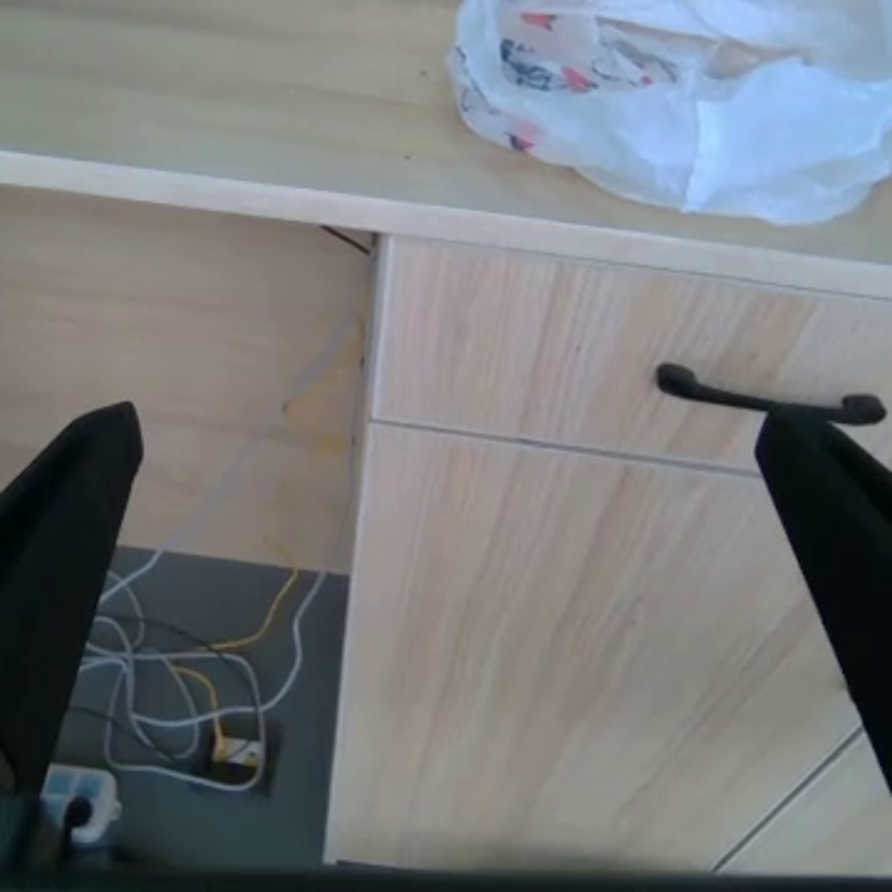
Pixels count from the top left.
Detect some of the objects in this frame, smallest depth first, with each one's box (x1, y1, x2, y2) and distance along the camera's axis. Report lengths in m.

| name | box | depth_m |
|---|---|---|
| wooden drawer cabinet | [327, 424, 857, 870] | 0.636 |
| white power strip | [40, 763, 121, 845] | 1.039 |

